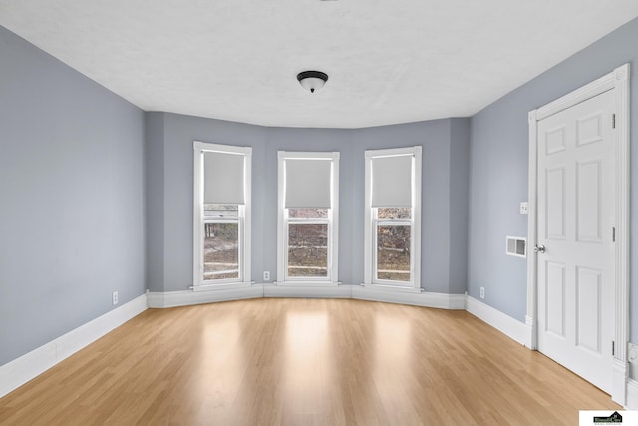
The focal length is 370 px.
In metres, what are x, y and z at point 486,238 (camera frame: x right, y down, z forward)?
(2.16, 0.33, 4.73)

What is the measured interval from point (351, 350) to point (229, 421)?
1526 millimetres

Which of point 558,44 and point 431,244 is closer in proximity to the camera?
point 558,44

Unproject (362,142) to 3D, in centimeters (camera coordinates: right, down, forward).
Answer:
(69, -112, 584)

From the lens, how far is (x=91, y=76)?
378 cm

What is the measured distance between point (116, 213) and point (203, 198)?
1.27 metres

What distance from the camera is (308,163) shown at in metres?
5.93

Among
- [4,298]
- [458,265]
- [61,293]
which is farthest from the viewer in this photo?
[458,265]

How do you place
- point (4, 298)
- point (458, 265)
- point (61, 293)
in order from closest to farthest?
1. point (4, 298)
2. point (61, 293)
3. point (458, 265)

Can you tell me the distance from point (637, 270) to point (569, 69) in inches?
70.7

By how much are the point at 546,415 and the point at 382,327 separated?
6.73 ft

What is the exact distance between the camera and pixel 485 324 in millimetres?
4539

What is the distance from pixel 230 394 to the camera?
8.87 ft

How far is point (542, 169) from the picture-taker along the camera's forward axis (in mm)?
3609

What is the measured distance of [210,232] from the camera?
551 centimetres

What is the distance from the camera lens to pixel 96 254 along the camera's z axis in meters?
4.00

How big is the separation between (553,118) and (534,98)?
0.40 metres

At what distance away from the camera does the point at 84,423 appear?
235 cm

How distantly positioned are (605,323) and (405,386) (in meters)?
1.62

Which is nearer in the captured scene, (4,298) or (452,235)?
(4,298)

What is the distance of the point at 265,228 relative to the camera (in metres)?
5.82

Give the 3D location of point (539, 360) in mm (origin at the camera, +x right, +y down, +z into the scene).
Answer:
(2052, 1371, 3424)
